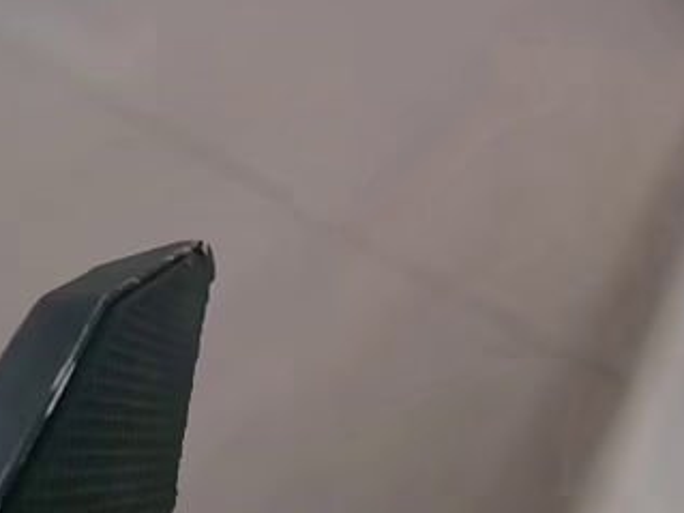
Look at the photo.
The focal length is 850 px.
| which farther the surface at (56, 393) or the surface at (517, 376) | The surface at (517, 376). |
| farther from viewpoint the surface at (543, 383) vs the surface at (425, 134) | The surface at (425, 134). |
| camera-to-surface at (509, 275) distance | 287 millimetres. |
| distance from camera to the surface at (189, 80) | 335 millimetres. |
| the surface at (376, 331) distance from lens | 266 millimetres. |
